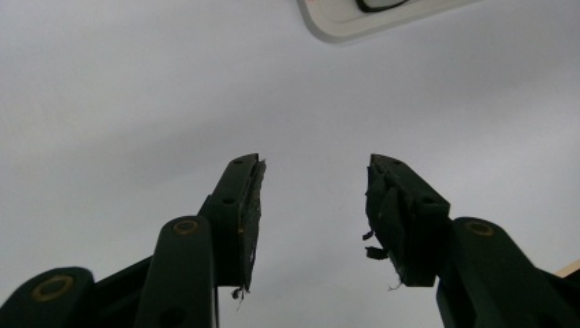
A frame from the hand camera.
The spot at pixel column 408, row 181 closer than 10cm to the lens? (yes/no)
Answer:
yes
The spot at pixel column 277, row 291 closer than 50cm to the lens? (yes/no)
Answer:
yes
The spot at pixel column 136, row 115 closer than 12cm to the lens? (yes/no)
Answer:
no
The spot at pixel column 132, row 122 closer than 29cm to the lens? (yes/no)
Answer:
yes
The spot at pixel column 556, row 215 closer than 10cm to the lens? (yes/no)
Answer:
no
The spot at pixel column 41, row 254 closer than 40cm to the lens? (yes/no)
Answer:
yes
